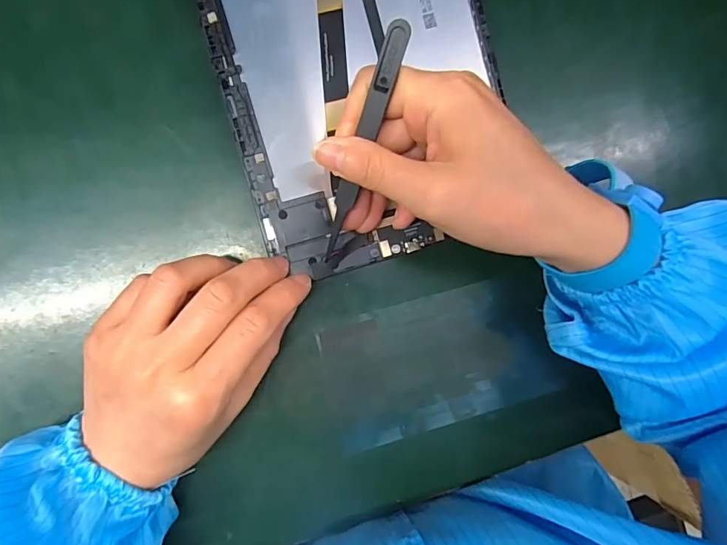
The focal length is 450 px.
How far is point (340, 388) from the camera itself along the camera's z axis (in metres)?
0.278

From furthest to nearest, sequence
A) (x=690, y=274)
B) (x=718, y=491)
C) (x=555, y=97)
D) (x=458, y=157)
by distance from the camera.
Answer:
(x=555, y=97), (x=718, y=491), (x=690, y=274), (x=458, y=157)

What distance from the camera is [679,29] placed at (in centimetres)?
31.0

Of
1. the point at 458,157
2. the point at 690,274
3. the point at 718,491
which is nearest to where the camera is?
the point at 458,157

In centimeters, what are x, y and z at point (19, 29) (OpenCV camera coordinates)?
(-18.8, -13.3, 23.7)

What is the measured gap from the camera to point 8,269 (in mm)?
242

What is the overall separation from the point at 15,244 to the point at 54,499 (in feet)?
0.452

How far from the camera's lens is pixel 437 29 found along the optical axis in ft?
0.823

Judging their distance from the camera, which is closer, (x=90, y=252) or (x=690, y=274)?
(x=690, y=274)

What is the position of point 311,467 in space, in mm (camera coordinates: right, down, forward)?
(-32, 121, 278)

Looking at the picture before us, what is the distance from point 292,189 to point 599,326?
17.9cm

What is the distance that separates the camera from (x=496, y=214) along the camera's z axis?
0.189 m

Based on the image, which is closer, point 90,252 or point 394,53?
point 394,53

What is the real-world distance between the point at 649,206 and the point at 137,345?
0.237 m

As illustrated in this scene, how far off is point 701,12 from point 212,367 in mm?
389

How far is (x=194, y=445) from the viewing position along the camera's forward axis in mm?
209

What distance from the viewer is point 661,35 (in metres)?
0.307

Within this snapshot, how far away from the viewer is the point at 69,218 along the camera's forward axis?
248 mm

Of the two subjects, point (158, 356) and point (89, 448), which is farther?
point (89, 448)

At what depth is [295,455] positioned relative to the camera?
27.5cm

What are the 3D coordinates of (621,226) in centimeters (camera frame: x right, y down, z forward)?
(11.4, -2.0, 20.1)

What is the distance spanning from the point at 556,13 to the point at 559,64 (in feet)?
0.109

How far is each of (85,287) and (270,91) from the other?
151 millimetres
